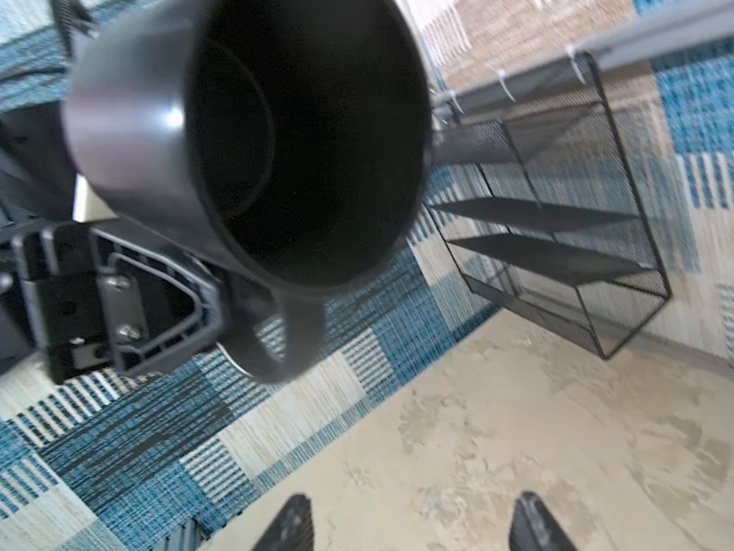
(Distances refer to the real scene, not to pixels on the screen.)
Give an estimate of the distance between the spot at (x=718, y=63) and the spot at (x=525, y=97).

around 21.4 cm

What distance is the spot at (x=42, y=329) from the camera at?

around 20.4 cm

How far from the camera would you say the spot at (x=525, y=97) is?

around 53.7 cm

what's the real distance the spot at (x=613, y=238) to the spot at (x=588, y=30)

around 24.4 cm

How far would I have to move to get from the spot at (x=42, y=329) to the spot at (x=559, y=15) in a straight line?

around 54.2 cm

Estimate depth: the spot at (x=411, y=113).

around 13.1 cm

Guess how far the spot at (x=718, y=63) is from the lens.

around 35.8 cm

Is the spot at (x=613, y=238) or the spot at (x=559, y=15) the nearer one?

the spot at (x=559, y=15)

